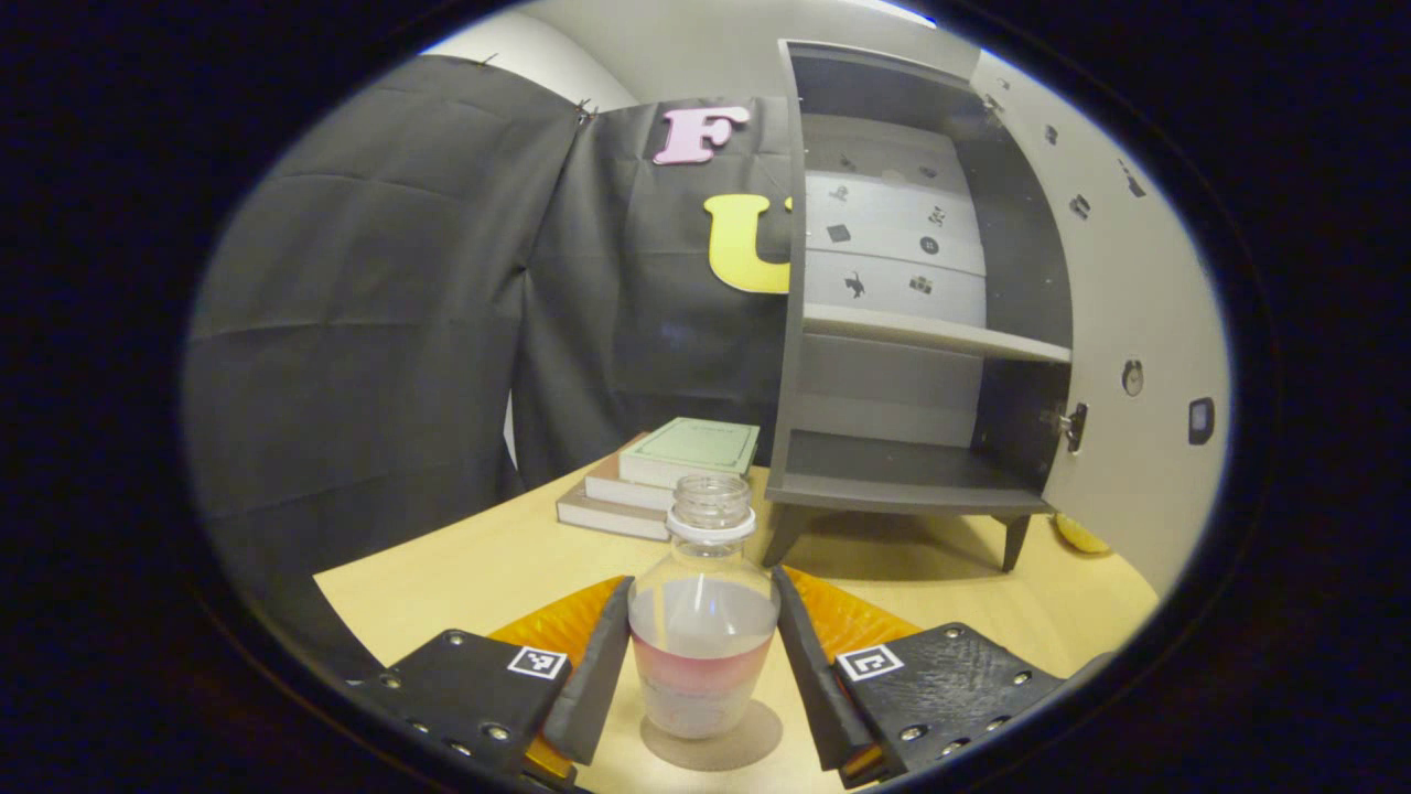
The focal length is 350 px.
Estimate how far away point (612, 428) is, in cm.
91.2
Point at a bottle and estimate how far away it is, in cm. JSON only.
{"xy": [702, 602], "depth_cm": 9.8}
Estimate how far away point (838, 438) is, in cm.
57.6
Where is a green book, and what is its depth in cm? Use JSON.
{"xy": [692, 444], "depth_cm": 55.4}
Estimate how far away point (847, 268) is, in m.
0.58
